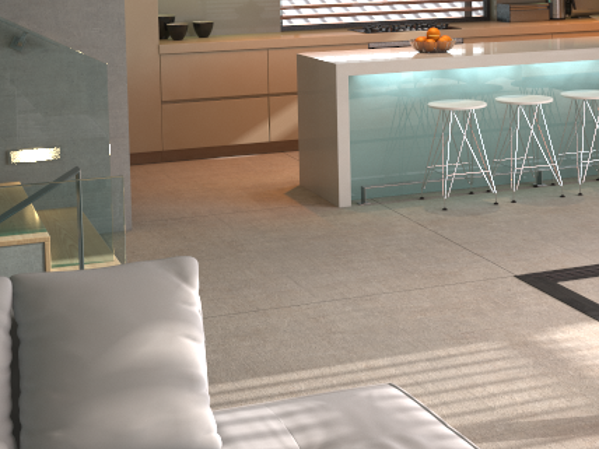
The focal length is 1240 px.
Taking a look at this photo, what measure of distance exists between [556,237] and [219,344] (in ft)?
7.76

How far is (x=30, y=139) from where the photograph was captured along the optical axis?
19.0 feet

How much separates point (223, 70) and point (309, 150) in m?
1.56

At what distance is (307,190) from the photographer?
327 inches

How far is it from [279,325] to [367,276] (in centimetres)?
84

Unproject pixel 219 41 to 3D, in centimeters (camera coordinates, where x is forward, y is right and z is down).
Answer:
(944, -62, -139)

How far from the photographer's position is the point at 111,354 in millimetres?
3151

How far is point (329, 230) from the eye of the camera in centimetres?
723

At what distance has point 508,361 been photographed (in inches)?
197

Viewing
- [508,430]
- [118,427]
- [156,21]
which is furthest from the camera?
[156,21]

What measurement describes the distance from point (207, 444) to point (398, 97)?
4.95m

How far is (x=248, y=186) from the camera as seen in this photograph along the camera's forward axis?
8520 mm

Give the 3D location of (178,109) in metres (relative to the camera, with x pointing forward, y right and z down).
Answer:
(9.43, -0.92, -0.87)

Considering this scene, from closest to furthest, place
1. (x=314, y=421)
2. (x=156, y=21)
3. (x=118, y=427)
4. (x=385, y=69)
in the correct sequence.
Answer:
(x=118, y=427) → (x=314, y=421) → (x=385, y=69) → (x=156, y=21)

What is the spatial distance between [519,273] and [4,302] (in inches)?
140

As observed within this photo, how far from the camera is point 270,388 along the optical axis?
483 cm

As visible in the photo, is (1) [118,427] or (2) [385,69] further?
(2) [385,69]

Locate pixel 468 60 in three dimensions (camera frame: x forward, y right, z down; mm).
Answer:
(7854, 1081, -1040)

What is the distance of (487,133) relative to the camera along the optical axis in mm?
8189

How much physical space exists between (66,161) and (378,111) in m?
2.62

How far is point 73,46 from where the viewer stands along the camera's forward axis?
279 inches

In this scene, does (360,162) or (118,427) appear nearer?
(118,427)

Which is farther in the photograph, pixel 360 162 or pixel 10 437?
pixel 360 162
